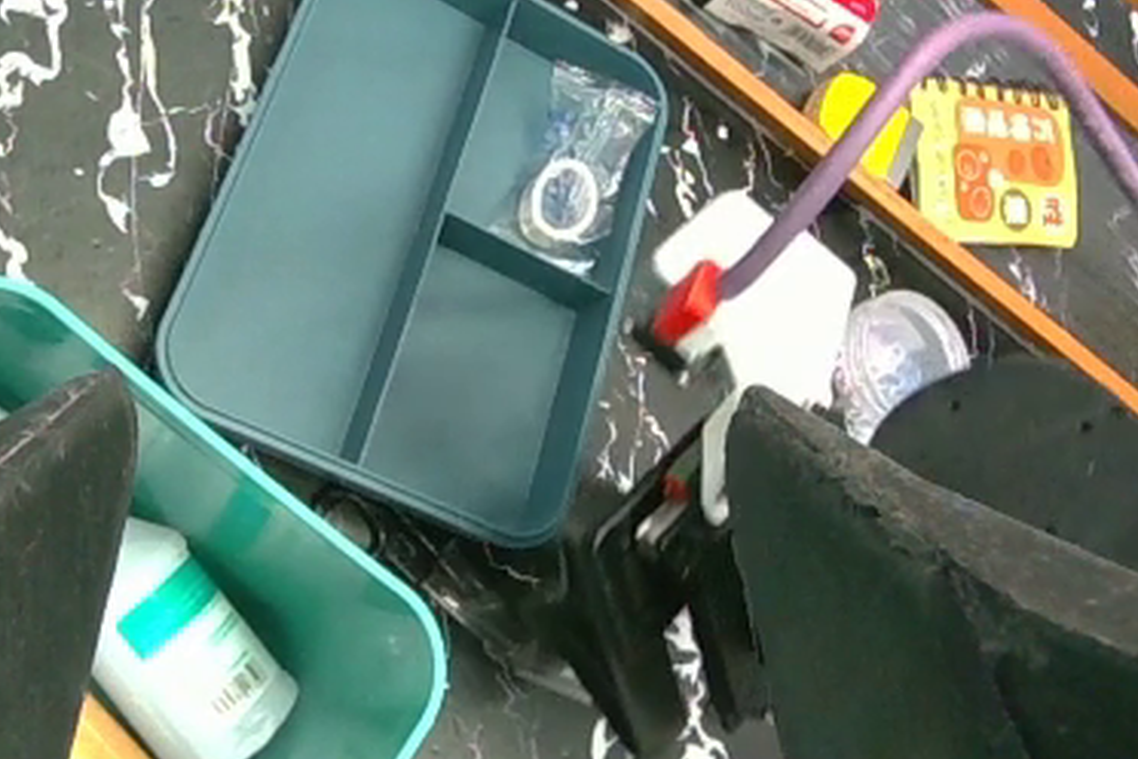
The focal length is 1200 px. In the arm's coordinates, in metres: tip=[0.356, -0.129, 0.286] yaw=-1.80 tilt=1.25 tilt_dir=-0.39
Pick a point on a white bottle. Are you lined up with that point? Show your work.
White bottle: pixel (185, 668)
Spot straight below the gripper: (64, 573)
Error right in the picture: about 0.028 m
Error up in the picture: about -0.028 m
Picture right, in the arm's axes = (cos(yaw), sin(yaw)) = (cos(-1.80), sin(-1.80)) = (-0.227, -0.974)
Picture up, in the arm's axes = (-sin(yaw), cos(yaw)) = (0.974, -0.227)
Move = error right * picture right + error up * picture up = 0.028 * (-0.227, -0.974) + (-0.028) * (0.974, -0.227) = (-0.034, -0.021) m
Target = tip + move = (0.356, -0.129) + (-0.034, -0.021) = (0.322, -0.150) m
Distance to move = sqrt((-0.034)^2 + (-0.021)^2) = 0.040 m
Lined up (within 0.02 m)? 0.040 >= 0.02, so no
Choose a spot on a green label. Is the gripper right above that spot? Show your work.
Green label: pixel (157, 616)
Spot straight below the gripper: (64, 573)
Error right in the picture: about 0.020 m
Error up in the picture: about -0.015 m
Picture right, in the arm's axes = (cos(yaw), sin(yaw)) = (cos(-1.80), sin(-1.80)) = (-0.227, -0.974)
Picture up, in the arm's axes = (-sin(yaw), cos(yaw)) = (0.974, -0.227)
Move = error right * picture right + error up * picture up = 0.020 * (-0.227, -0.974) + (-0.015) * (0.974, -0.227) = (-0.019, -0.016) m
Target = tip + move = (0.356, -0.129) + (-0.019, -0.016) = (0.337, -0.145) m
Distance to move = sqrt((-0.019)^2 + (-0.016)^2) = 0.025 m
Lined up (within 0.02 m)? 0.025 >= 0.02, so no
